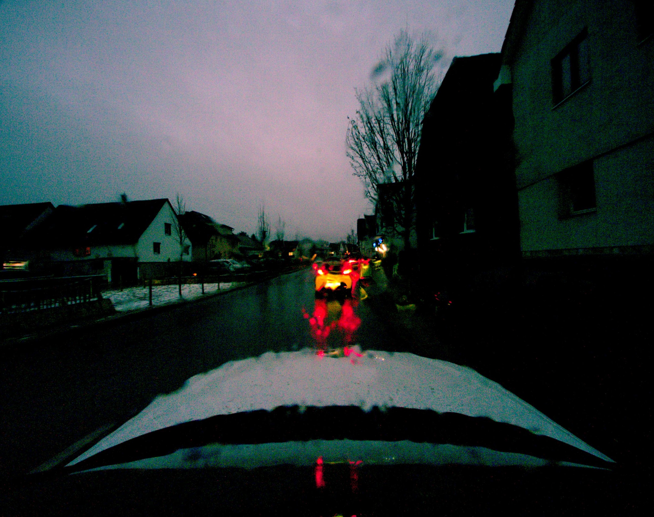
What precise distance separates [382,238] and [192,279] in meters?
19.6

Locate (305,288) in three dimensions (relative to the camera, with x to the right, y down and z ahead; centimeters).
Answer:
(-132, 158, 1233)

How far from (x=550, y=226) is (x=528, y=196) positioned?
126 centimetres

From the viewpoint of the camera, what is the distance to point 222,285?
14.6 metres

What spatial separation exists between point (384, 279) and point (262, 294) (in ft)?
27.1

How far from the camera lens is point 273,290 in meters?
12.1

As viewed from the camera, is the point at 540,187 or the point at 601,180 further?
the point at 540,187

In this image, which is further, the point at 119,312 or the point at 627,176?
the point at 119,312

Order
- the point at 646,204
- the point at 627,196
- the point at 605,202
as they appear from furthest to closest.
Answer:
the point at 605,202
the point at 627,196
the point at 646,204

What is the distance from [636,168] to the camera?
4.57 meters

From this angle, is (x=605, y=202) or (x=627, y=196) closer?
(x=627, y=196)

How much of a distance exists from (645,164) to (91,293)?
12642 millimetres

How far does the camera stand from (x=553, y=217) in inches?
255

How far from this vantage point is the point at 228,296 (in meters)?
10.4

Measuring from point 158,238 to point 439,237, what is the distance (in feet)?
98.5

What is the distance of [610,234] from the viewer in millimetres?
5076

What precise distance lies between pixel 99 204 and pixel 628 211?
4363 cm

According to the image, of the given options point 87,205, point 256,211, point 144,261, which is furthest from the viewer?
point 87,205

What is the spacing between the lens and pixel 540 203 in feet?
22.6

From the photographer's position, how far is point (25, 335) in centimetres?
480

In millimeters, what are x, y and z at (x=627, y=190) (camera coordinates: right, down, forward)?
(5717, -1270, 4726)

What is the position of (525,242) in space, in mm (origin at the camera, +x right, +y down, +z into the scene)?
(5984, -439, 7530)

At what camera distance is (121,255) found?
25800mm
